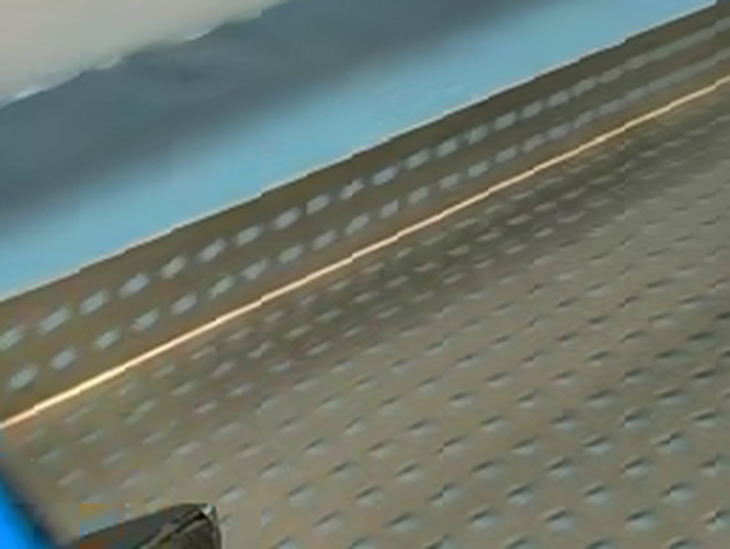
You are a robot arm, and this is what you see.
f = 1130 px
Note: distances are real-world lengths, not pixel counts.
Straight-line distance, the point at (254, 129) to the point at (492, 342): 0.21 m.
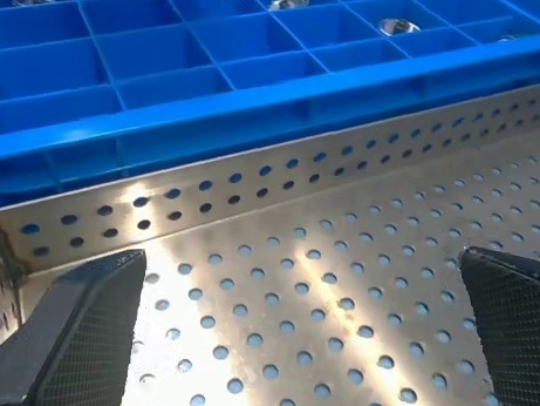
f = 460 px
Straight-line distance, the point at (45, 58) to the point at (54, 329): 0.24 m.
